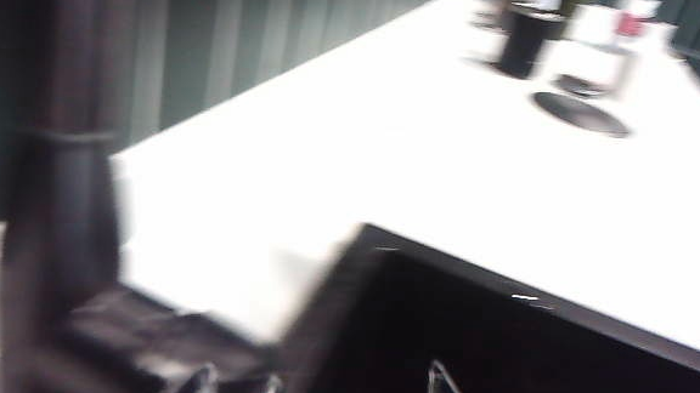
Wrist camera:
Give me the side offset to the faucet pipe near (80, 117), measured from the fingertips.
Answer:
left 2.7 in
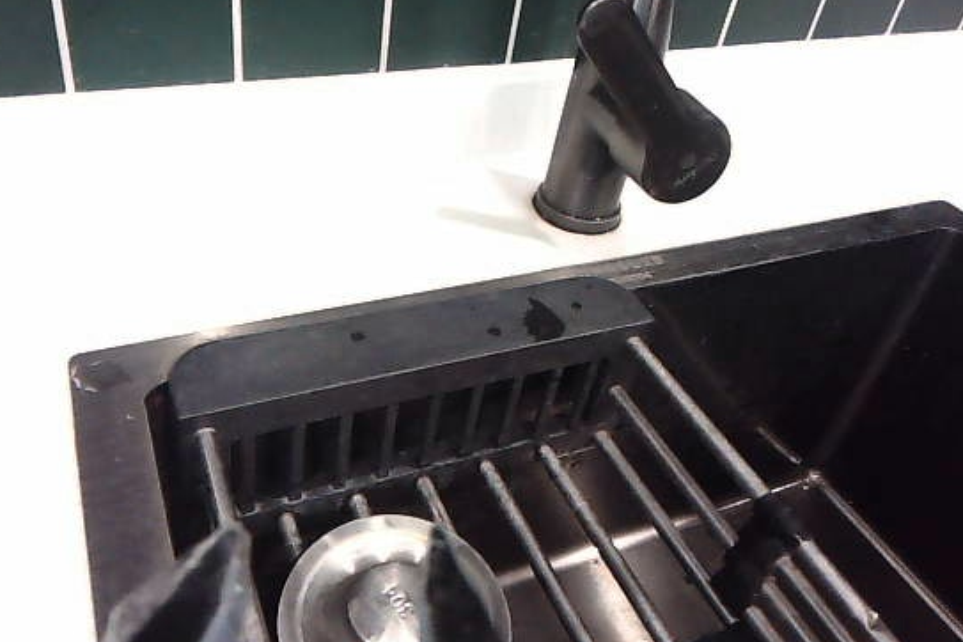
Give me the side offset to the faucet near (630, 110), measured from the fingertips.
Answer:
right 4.0 in
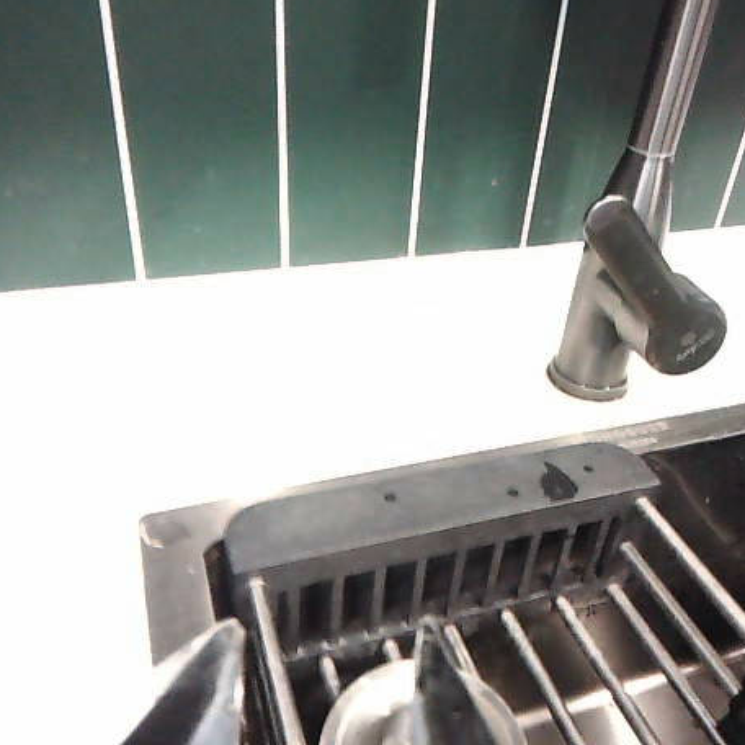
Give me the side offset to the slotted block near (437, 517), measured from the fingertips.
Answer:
right 0.9 in
